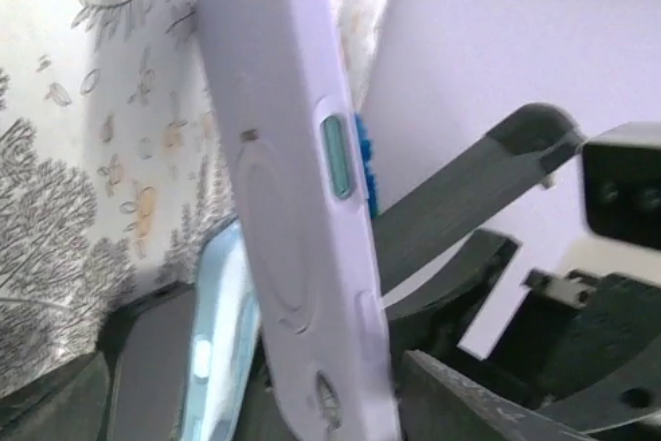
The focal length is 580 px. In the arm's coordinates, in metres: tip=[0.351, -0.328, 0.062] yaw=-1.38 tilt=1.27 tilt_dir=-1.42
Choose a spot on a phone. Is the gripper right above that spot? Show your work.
Phone: pixel (265, 19)
Spot straight below the gripper: (249, 361)
Error right in the image ≈ 0.053 m
Error up in the image ≈ 0.062 m
Image right, in the arm's axes = (cos(yaw), sin(yaw)) = (cos(-1.38), sin(-1.38)) = (0.190, -0.982)
Image up, in the arm's axes = (-sin(yaw), cos(yaw)) = (0.982, 0.190)
Move = error right × image right + error up × image up = 0.053 × (0.190, -0.982) + 0.062 × (0.982, 0.190) = (0.071, -0.040) m
Target = tip + move = (0.351, -0.328) + (0.071, -0.040) = (0.422, -0.368) m
Distance to move = √(0.071² + (-0.040)²) = 0.081 m
Lined up (within 0.02 m)? 0.081 ≥ 0.02, so no
